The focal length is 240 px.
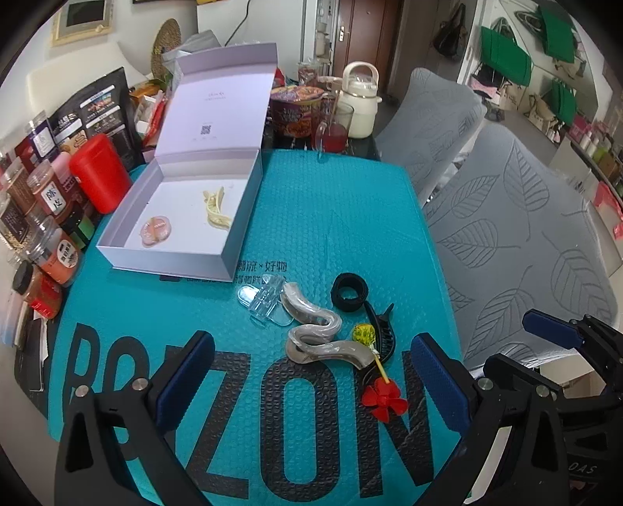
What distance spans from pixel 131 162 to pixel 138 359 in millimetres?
441

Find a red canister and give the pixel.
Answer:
(99,173)

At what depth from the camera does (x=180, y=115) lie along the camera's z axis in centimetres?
36.0

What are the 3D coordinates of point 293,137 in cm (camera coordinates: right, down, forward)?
(-3.9, -30.2, 51.3)

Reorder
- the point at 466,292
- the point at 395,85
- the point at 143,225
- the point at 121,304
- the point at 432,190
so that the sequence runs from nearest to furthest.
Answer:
the point at 121,304 < the point at 143,225 < the point at 466,292 < the point at 432,190 < the point at 395,85

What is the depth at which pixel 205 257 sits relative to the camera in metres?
0.256

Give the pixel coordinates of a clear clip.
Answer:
(263,302)

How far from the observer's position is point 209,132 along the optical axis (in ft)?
1.191

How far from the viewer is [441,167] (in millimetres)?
564

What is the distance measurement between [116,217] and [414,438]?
516 mm

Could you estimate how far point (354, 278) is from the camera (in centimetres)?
28.1

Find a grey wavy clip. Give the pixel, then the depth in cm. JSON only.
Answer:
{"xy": [323, 337], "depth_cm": 23.3}

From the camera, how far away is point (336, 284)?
0.276 m

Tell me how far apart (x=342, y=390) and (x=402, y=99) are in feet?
11.725

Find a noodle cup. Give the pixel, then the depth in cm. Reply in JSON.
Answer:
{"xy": [296, 111], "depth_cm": 45.1}

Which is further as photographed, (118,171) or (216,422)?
(118,171)

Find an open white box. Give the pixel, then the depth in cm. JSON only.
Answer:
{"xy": [129, 234], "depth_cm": 32.5}

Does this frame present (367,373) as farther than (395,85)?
No

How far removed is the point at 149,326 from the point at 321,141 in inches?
16.21

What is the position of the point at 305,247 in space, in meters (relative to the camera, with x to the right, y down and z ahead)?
(-0.007, -0.022, 0.332)

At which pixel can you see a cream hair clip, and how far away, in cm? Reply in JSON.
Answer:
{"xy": [216, 210], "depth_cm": 35.0}

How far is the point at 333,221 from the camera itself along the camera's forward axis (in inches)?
14.20

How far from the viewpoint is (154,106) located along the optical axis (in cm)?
36.8
